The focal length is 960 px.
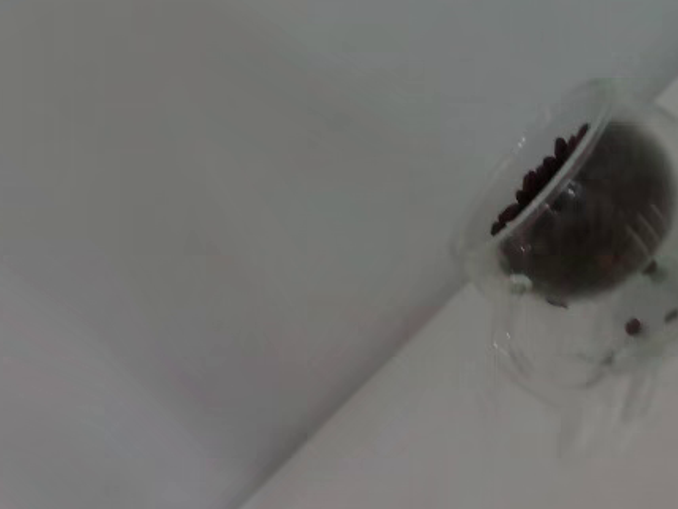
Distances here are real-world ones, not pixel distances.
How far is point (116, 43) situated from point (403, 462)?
31.5 centimetres

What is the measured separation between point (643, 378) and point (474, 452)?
10.9 centimetres

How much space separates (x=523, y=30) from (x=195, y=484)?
0.43 meters

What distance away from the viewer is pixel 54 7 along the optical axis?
60.1 centimetres

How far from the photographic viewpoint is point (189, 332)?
0.70 meters

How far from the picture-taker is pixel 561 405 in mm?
400

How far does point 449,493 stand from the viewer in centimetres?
44.0

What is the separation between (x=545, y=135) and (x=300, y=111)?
0.22 meters

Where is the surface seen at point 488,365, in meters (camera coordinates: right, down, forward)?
(0.077, 0.057, 0.495)

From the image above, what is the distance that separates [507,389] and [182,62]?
298mm

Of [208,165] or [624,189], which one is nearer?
[624,189]

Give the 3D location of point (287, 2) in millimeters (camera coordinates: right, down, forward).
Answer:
(-31, -153, 578)

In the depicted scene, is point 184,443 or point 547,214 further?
point 184,443

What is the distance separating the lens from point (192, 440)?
0.75 meters

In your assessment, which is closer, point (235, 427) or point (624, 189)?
point (624, 189)

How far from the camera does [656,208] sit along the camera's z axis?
0.35 metres

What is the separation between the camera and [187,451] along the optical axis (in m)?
0.75

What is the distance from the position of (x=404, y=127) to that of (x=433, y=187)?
0.146 ft

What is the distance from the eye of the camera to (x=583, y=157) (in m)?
0.35

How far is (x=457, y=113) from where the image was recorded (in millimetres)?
593

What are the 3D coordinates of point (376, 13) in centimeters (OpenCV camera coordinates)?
(2.2, -14.4, 57.3)
